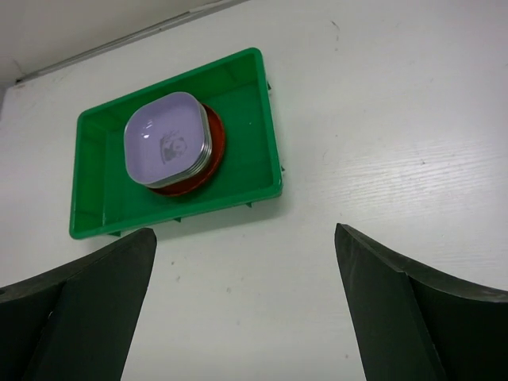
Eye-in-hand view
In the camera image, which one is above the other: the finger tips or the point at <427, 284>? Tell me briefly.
The finger tips appear above the point at <427, 284> in the camera image.
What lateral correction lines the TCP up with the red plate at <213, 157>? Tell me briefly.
Best guess: 2.4 inches to the left.
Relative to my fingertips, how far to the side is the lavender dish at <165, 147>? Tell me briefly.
Approximately 5.7 inches to the left.
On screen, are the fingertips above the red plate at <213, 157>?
No.
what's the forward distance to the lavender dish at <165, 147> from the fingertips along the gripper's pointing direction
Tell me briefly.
12.5 inches from the fingertips.
